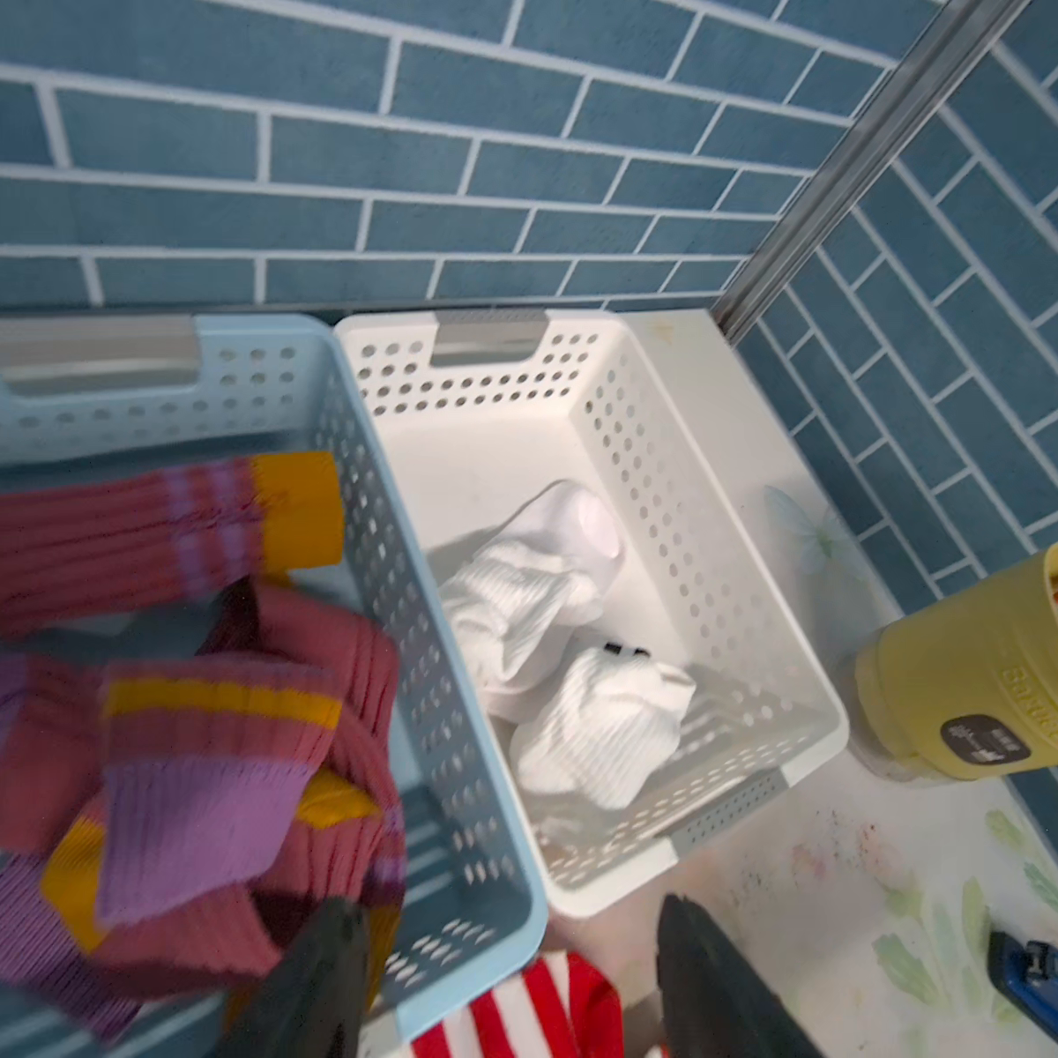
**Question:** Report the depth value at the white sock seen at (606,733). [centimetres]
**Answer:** 28.6 cm

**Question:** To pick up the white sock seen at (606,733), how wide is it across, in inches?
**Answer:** 3.1 in

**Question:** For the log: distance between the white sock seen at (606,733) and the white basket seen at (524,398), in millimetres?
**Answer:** 239 mm

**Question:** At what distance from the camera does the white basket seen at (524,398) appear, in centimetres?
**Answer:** 42.9 cm

